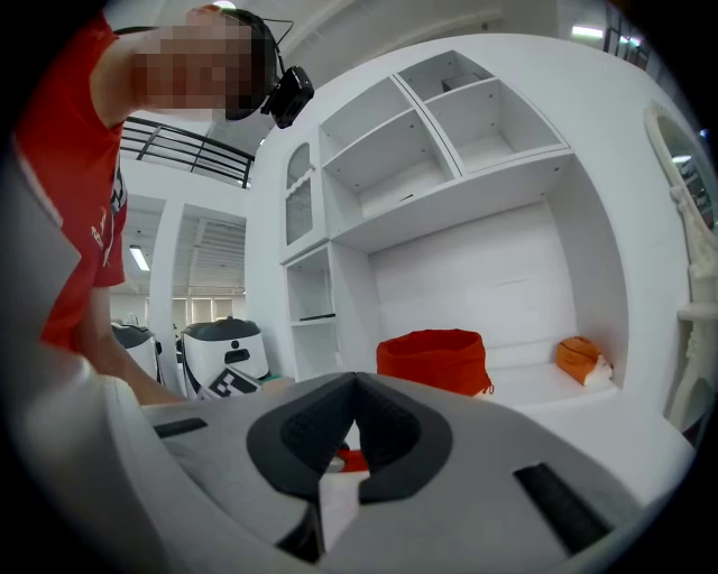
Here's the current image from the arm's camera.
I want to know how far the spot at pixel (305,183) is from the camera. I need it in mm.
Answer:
586 millimetres
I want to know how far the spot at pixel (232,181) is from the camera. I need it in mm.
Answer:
1866 millimetres
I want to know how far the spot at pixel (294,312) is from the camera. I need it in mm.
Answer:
635 millimetres
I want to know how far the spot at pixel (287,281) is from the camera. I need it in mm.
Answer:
636 millimetres
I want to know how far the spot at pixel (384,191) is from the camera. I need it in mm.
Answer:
642 millimetres
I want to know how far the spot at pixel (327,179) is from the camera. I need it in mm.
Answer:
548 millimetres
